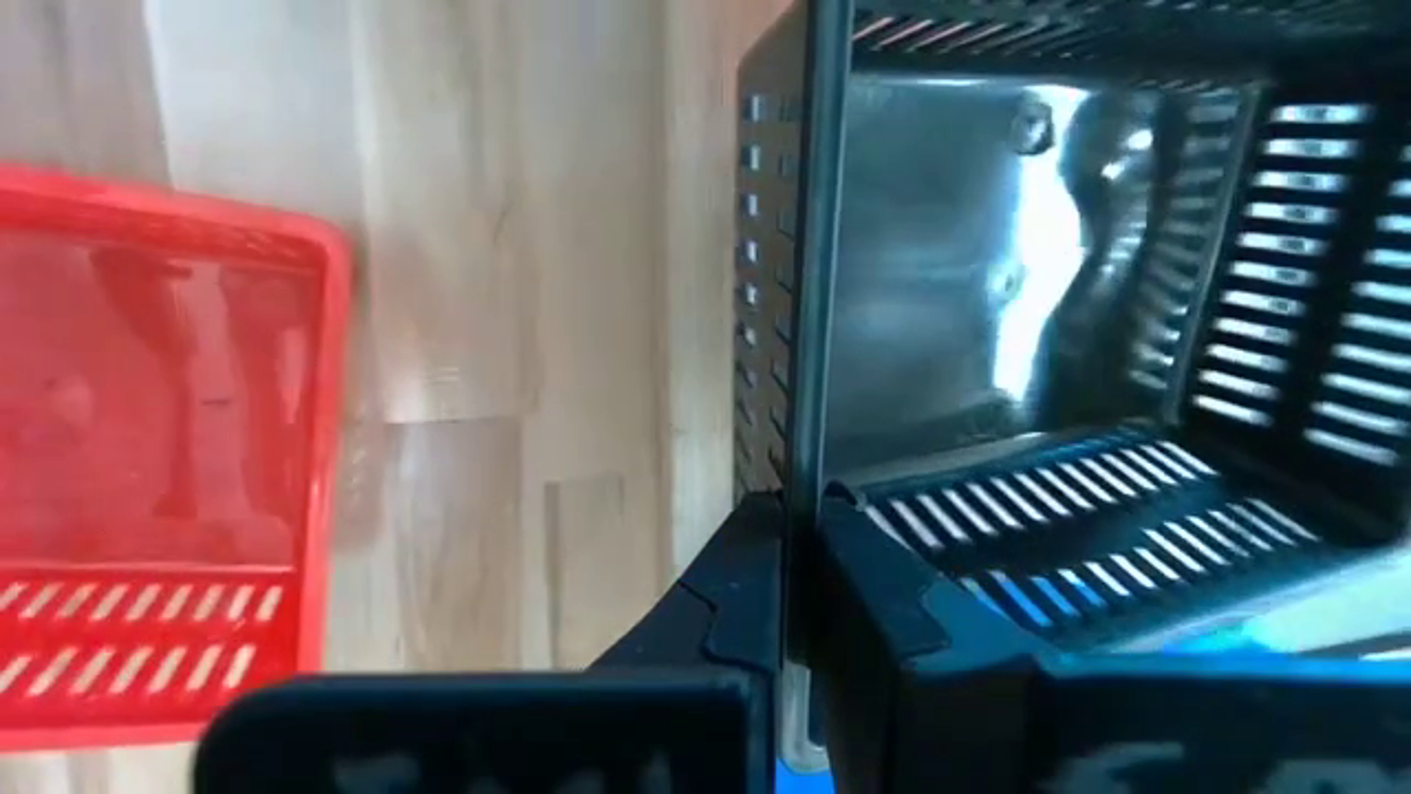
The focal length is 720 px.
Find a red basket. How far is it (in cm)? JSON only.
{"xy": [173, 294], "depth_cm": 17.8}
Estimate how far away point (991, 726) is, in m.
0.046
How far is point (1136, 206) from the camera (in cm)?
21.4
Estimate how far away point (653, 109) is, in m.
0.205
